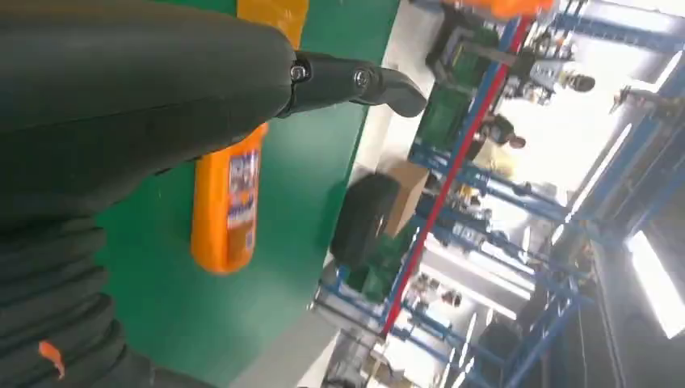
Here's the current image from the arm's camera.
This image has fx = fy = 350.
**Question:** More than 30 centimeters between the camera and the surface at (241, 210)?
(a) Yes
(b) No
**Answer:** a

**Question:** What's the depth of the surface at (238, 221) in this frame?
(a) 45 centimeters
(b) 81 centimeters
**Answer:** a

